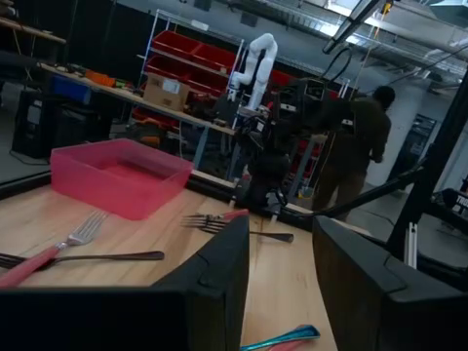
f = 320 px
Input: Suppose the picture were reflected as in a mirror. Where would the gripper sit relative to the red-handled fork located at (83, 235), left or right?
Output: left
Input: Which direction word would mislead someone about where the dark utensil located at (2, 259) is relative to the red-handled fork located at (83, 235), right or left?
Output: right
Input: Which vertical rule-of-thirds line is the dark utensil located at (2, 259) farther from: right or left?
Output: right
